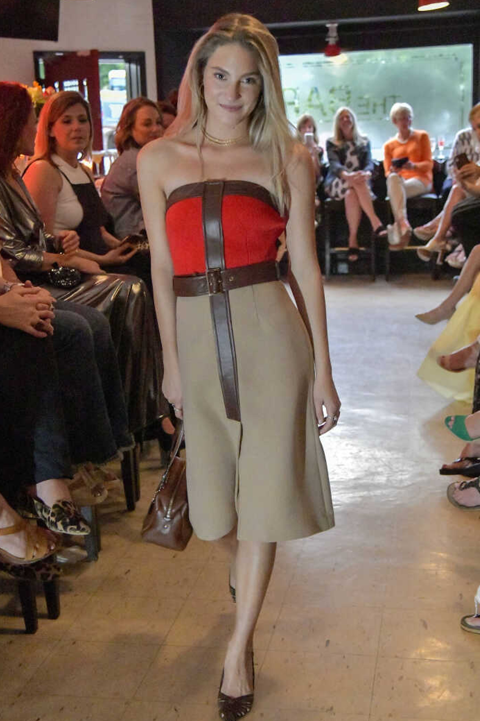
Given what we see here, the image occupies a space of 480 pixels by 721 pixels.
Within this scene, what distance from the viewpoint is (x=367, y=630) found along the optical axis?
2453 mm

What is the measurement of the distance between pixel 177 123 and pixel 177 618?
1.31m

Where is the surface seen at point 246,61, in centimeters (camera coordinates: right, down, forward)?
(1, -63, 198)

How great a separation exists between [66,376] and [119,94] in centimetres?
768

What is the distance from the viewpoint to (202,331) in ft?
6.62

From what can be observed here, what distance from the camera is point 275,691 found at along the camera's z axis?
2200mm

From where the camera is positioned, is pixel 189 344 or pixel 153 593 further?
pixel 153 593

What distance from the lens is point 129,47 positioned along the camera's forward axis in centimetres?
959

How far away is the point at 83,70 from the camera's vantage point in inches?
362

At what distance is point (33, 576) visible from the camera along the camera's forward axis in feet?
7.97

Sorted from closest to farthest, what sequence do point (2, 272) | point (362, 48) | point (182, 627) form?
point (182, 627), point (2, 272), point (362, 48)

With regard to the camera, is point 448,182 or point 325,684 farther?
point 448,182

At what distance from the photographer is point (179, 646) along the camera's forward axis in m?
2.42

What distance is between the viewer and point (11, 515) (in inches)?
88.9

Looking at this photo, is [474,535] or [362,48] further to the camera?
[362,48]

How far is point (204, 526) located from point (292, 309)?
20.7 inches

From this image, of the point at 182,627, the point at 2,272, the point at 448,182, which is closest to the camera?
the point at 182,627

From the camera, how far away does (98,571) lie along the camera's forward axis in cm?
288

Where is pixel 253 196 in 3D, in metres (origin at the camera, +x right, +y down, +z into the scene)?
(0.03, -0.34, 1.98)

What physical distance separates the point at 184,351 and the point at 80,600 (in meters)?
1.01

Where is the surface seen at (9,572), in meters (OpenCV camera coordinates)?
(-0.59, 0.54, 2.39)

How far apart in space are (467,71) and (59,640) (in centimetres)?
874

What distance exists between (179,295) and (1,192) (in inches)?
51.0
